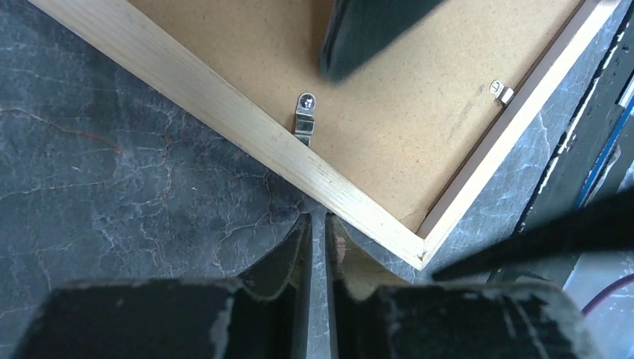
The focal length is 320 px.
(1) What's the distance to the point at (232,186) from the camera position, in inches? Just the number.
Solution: 5.4
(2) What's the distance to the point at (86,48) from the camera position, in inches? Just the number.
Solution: 4.0
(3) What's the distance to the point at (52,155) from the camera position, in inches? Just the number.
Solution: 4.2
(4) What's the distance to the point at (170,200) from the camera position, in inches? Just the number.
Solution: 5.0
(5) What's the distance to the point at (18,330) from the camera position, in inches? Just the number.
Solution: 4.7
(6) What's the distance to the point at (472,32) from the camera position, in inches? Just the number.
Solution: 6.1
